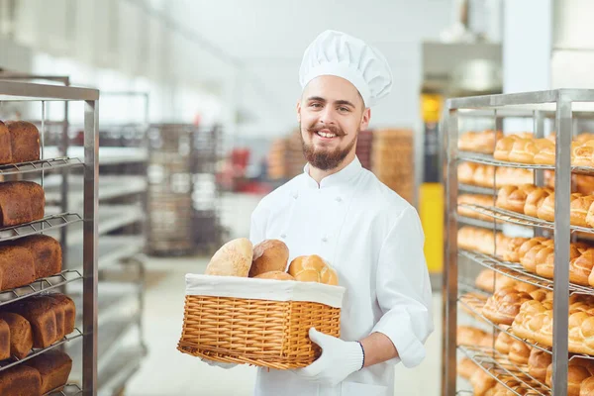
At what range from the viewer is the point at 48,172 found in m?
5.30

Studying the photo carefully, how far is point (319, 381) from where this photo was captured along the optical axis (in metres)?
1.84

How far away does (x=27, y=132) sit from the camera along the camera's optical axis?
218 centimetres

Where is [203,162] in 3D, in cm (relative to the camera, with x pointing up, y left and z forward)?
(46, 123, 1043)

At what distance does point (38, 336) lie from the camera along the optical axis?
7.00 feet

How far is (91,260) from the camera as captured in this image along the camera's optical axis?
216 centimetres

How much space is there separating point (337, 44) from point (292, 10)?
16.7 meters

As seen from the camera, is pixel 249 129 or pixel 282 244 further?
pixel 249 129

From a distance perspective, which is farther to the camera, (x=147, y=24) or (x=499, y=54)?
(x=147, y=24)

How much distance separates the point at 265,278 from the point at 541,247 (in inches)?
48.8

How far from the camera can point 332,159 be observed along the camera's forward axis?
2094 millimetres

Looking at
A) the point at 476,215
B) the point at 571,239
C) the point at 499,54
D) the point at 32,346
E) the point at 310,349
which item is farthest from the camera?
the point at 499,54

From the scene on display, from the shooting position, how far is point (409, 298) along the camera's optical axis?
79.5 inches

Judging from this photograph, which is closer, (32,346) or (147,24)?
(32,346)

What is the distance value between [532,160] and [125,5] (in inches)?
490

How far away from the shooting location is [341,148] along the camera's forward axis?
2.07m

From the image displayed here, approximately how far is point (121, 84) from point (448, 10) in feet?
25.5

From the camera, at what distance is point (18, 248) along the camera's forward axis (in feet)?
7.06

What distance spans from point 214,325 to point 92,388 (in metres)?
0.62

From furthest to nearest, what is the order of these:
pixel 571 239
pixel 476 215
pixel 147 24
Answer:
pixel 147 24 > pixel 476 215 > pixel 571 239

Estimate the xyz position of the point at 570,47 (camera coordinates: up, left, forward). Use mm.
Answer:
(838, -1520, 4391)

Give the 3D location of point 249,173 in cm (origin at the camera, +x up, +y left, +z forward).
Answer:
(62, 121, 2036)

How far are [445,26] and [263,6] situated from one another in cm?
426
